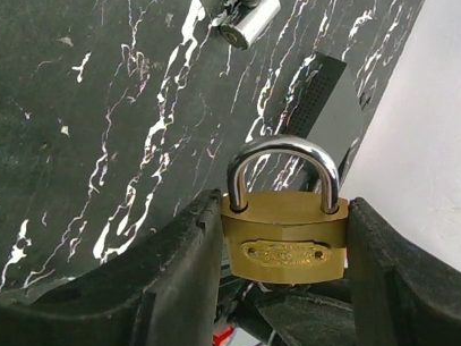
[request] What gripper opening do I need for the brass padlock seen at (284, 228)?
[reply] About 36 mm.
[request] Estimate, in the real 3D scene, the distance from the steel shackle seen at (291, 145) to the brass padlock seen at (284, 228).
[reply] About 24 mm.
